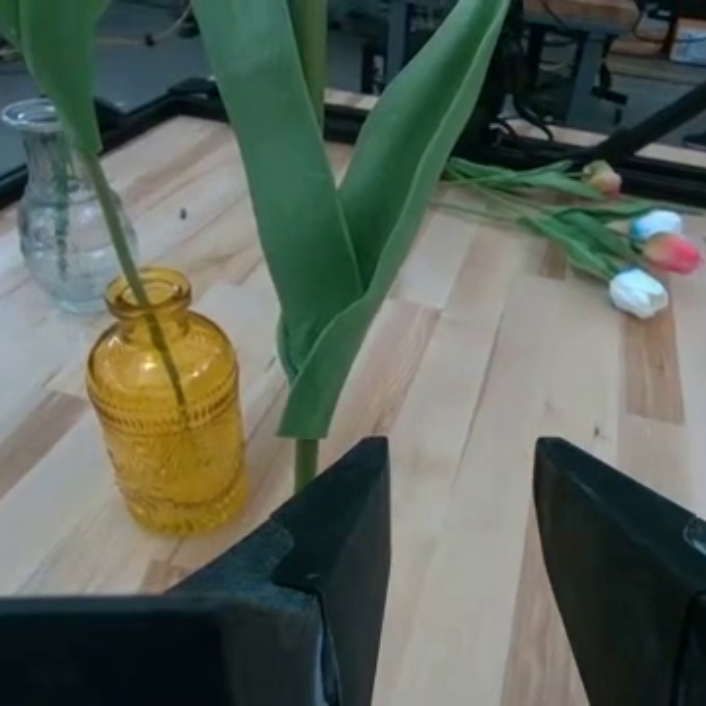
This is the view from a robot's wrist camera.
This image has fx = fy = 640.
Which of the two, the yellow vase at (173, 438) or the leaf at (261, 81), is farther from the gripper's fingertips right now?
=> yellow vase
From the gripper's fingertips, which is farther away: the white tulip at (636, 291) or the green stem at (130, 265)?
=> white tulip
